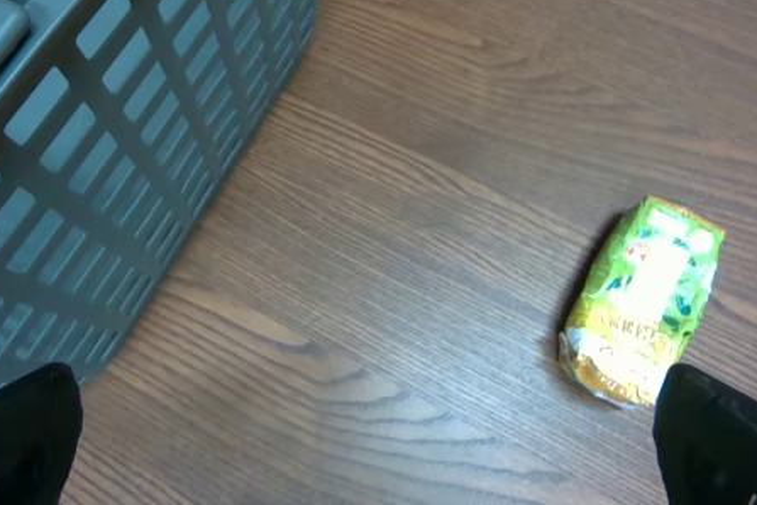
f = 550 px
[request] Tool tip moves 20 cm along its heading. Still short of the basket at (14,188) afterwards?
[reply] no
[request] What's the sideways correction so the jaws line up with the basket at (14,188)? (in centimeters) Round it.
[reply] left 11
